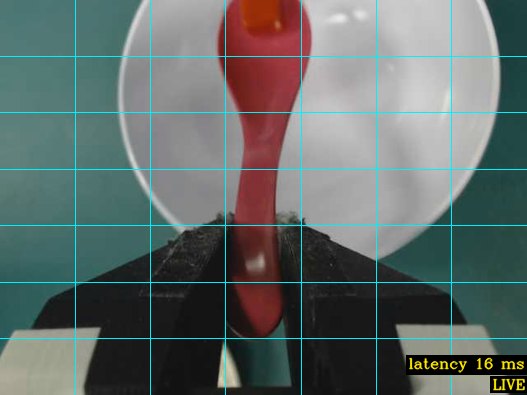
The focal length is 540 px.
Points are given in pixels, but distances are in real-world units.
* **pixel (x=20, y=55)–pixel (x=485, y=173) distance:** 28.1 cm
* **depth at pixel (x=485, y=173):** 26.1 cm
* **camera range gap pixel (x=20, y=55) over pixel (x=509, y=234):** 7.8 cm
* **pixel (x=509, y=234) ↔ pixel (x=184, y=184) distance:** 15.7 cm
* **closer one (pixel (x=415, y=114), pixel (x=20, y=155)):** Pixel (x=415, y=114)
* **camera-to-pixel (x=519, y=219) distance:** 25.6 cm
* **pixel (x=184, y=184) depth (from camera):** 25.4 cm
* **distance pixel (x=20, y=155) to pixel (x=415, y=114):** 23.8 cm
